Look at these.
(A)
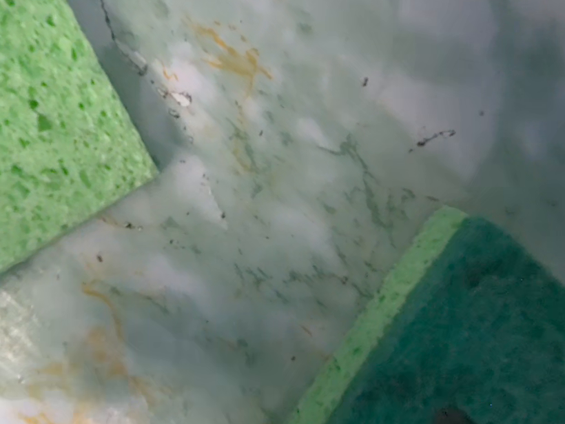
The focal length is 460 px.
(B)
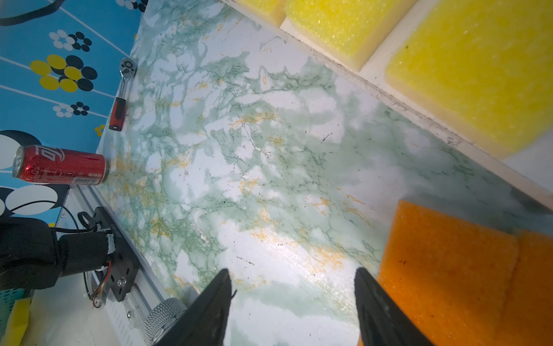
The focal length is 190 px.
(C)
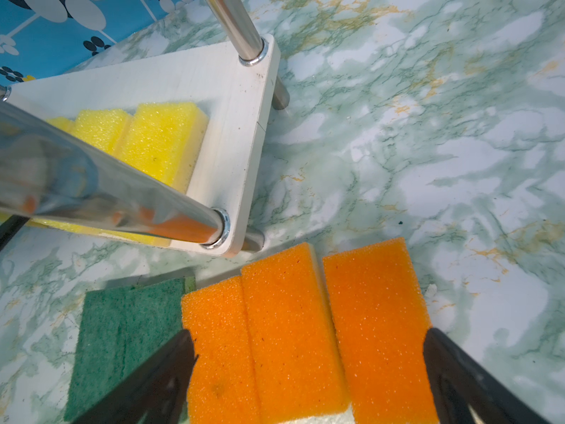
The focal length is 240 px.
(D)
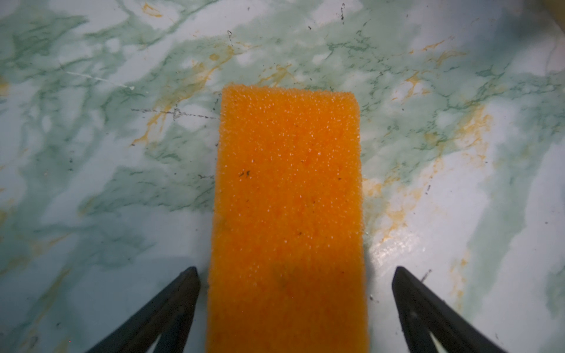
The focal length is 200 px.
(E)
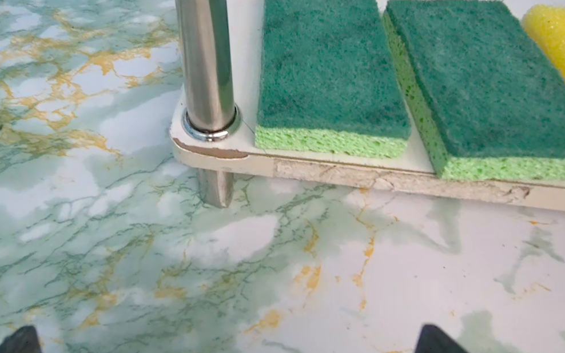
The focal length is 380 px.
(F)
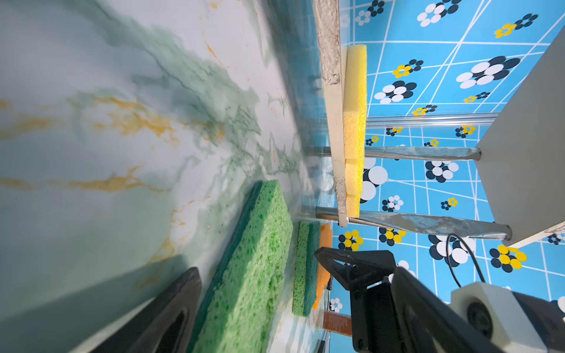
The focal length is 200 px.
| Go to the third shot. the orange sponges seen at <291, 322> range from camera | 19.2 cm |
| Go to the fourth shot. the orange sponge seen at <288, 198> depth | 9.2 cm |
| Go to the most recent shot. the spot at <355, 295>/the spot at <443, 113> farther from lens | the spot at <443, 113> |
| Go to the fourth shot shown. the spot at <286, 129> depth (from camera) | 9.6 cm |
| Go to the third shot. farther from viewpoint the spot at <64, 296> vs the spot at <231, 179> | the spot at <64, 296> |
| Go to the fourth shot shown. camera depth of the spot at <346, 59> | 12.7 cm |
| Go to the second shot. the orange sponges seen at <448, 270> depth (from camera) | 12.9 cm |
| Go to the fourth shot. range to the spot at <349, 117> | 10.0 cm |
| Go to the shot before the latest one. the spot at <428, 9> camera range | 23.5 cm |
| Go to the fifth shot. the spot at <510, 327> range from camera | 22.6 cm |
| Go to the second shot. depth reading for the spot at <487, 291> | 11.9 cm |
